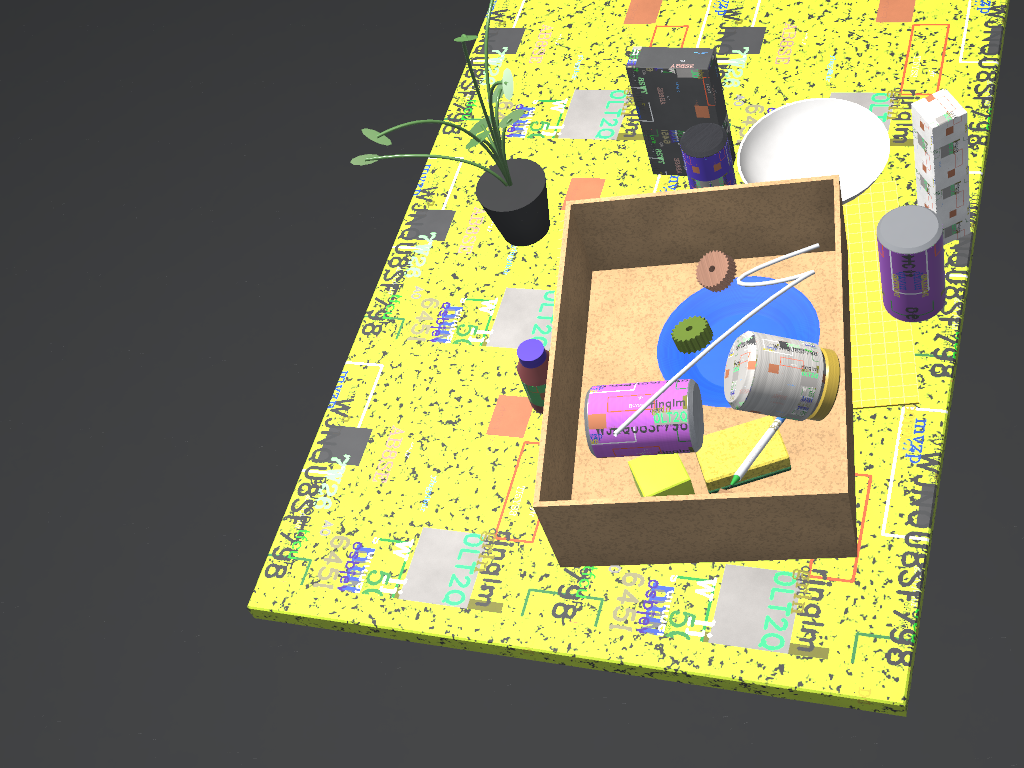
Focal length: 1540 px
[INFO] Euclidean distance the spot at pixel (655,86) to the spot at pixel (820,610) (m): 0.6
[INFO] Euclidean distance the pen near (757,450) to the gear near (716,271) (m): 0.2
[INFO] Euclidean distance the spot at pixel (948,510) to the spot at pixel (720,247) (m): 1.0
[INFO] Euclidean distance the can near (912,263) to the spot at pixel (32,250) (m): 2.4
[INFO] Euclidean distance the spot at pixel (609,359) to the spot at pixel (796,496) (m): 0.4
